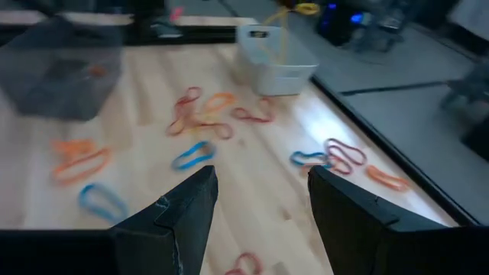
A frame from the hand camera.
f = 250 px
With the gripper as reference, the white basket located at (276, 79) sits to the right.
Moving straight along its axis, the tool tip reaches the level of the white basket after 0.442 m.
